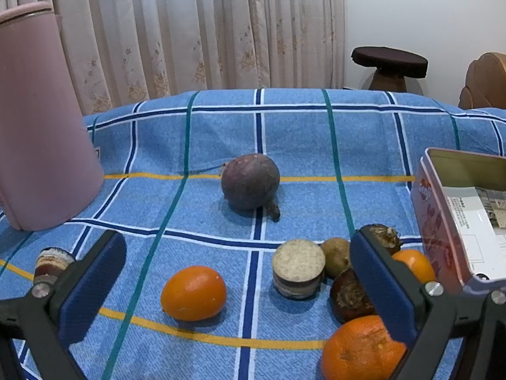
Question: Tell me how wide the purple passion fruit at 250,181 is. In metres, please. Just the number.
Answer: 0.05

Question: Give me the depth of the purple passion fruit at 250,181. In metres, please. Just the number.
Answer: 0.21

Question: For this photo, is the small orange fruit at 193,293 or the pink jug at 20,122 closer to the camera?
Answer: small orange fruit

